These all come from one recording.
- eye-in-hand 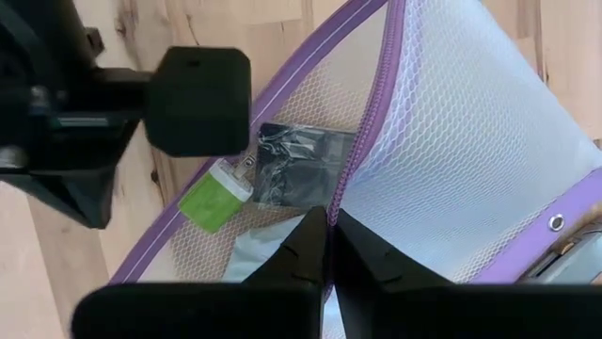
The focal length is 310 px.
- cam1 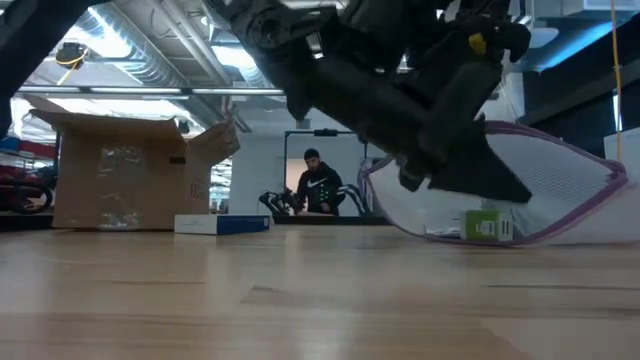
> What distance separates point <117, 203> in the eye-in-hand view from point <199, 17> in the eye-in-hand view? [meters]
0.148 m
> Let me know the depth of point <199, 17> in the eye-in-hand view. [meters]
0.213 m
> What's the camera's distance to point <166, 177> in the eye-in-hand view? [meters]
0.224 m
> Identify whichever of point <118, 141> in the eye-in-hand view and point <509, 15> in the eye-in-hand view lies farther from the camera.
Point <509, 15> in the eye-in-hand view
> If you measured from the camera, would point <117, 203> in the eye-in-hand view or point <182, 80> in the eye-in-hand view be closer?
Point <182, 80> in the eye-in-hand view
